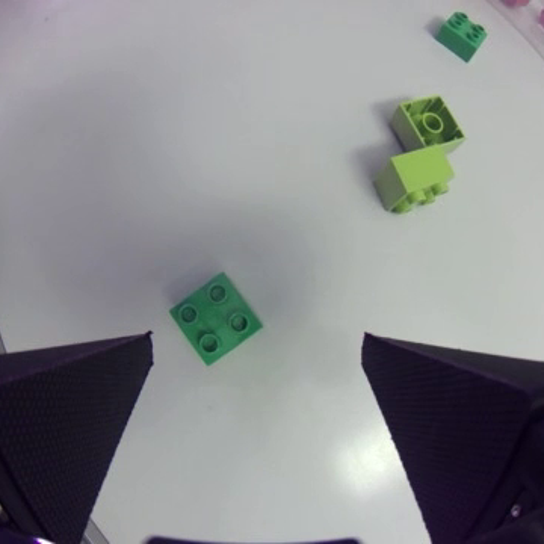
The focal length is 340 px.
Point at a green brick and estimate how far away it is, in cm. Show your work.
Pixel: (216, 319)
Endpoints: (196, 292), (236, 347)
Apparent span = sqrt((236 - 196)^2 + (347 - 292)^2) = 68 px
Real span ≈ 3.1 cm
Depth = focal length * real span / apparent span = 340 * 3.1 / 68 = 15.5 cm
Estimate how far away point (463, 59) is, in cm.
20.1
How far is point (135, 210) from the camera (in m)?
0.182
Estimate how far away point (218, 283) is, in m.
0.154
